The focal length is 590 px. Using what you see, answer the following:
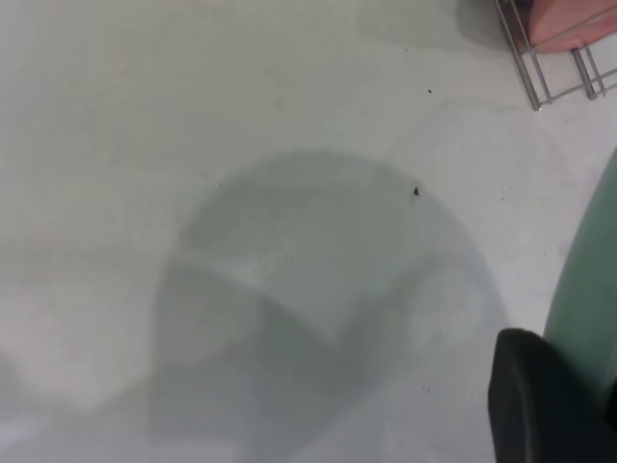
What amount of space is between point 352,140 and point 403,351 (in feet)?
0.349

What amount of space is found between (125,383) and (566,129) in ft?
1.168

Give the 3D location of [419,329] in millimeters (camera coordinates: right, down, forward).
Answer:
(52, 45, 294)

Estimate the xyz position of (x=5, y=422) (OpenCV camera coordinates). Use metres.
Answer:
(-0.092, 0.055, 0.177)

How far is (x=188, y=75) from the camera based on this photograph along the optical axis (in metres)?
0.244

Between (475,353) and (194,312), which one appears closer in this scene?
(194,312)

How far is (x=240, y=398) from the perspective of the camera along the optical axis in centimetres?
22.5

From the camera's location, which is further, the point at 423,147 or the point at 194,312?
the point at 423,147

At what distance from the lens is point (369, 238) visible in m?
0.286

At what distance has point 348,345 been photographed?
0.264 metres

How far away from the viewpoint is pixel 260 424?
0.744ft

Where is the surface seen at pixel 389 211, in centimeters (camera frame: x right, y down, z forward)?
(3.8, -1.4, 29.9)

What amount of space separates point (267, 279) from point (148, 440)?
0.250ft

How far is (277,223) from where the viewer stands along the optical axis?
0.831ft

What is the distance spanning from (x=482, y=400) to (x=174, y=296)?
0.179 m

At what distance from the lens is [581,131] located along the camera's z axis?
1.447 ft

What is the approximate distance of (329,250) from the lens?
26.9 centimetres

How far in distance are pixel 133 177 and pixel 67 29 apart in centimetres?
5.9

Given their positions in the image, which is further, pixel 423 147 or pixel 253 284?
pixel 423 147

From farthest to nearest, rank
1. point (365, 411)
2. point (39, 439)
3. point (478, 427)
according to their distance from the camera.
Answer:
point (478, 427), point (365, 411), point (39, 439)

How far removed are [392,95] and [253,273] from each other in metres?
0.139

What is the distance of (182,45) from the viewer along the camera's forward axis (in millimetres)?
246

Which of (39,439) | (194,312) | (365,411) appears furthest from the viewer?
(365,411)
